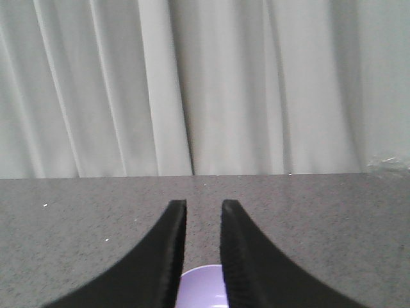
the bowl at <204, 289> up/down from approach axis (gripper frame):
Down: 273 mm.
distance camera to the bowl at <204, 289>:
438 mm.
